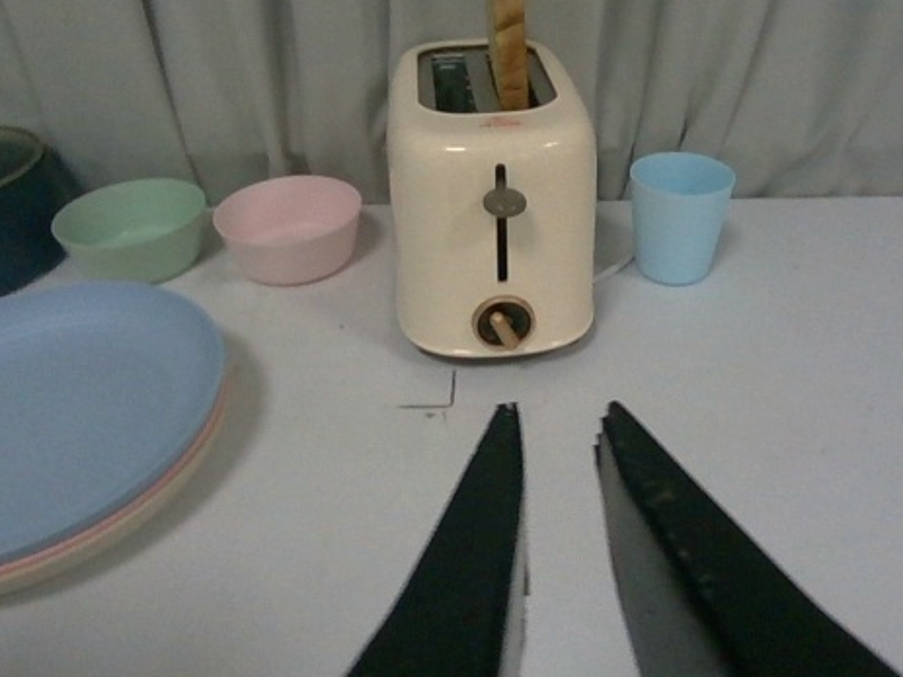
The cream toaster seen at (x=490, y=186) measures 12.4 cm across.
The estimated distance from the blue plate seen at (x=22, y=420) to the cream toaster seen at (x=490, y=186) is 32.2 cm.
